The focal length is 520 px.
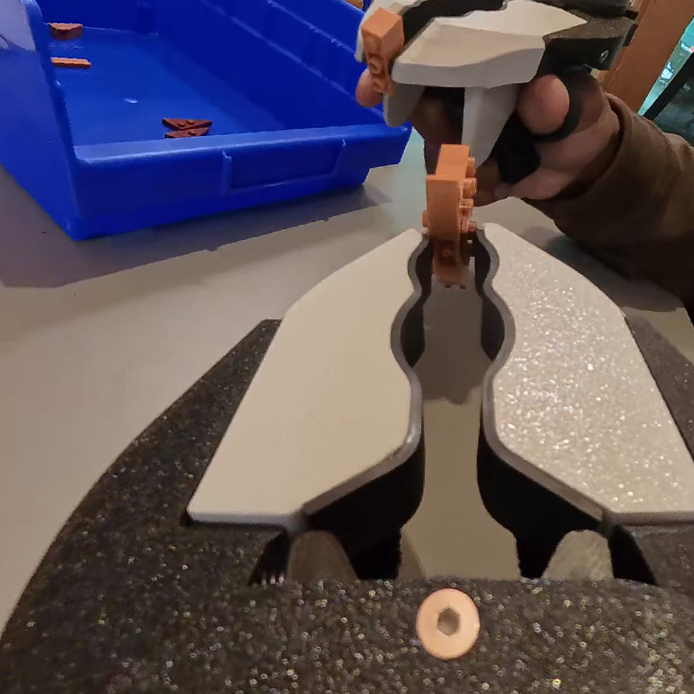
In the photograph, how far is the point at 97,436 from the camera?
193 millimetres

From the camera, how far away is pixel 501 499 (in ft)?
0.243

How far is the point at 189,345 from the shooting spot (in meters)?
0.227

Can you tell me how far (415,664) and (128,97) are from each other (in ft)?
1.320

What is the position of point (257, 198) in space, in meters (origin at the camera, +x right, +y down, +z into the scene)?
(-0.046, -0.085, 0.296)

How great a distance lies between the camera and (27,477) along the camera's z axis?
180 millimetres

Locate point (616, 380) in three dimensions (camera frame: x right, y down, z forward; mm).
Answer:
(43, 5, 76)

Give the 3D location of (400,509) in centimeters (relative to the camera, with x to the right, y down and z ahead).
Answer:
(0.9, 2.3, 7.9)

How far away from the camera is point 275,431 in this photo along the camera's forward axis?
0.263 feet

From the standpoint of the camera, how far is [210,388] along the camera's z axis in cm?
8.9

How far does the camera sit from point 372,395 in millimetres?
82

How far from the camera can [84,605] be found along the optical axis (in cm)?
6.6

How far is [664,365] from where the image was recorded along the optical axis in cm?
7.7
